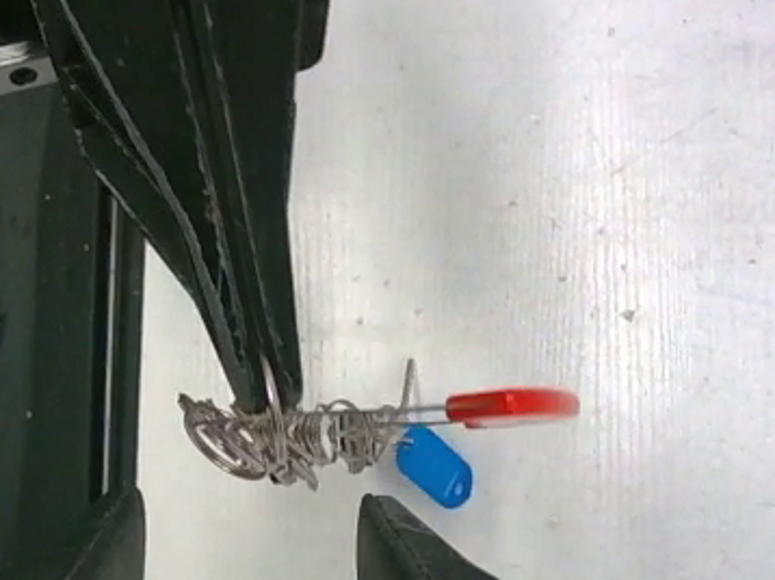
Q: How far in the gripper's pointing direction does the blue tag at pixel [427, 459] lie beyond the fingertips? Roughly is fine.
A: about 14 cm
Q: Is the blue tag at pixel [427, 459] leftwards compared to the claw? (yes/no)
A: no
